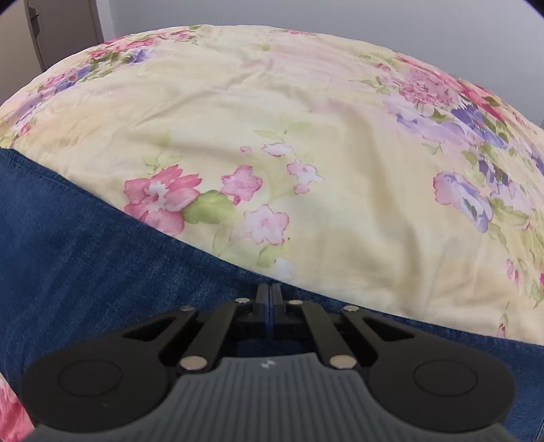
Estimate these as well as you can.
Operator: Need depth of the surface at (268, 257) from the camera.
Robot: 16.4 centimeters.
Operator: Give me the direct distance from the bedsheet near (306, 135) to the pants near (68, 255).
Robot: It's about 23.1 centimeters.
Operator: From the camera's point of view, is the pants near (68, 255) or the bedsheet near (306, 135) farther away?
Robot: The bedsheet is deeper.
